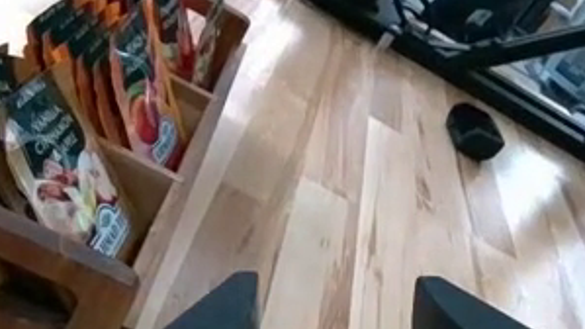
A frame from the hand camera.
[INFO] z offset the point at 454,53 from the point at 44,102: 50.1 centimeters
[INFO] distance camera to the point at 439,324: 9.2 centimeters
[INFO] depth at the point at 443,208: 45.5 centimeters
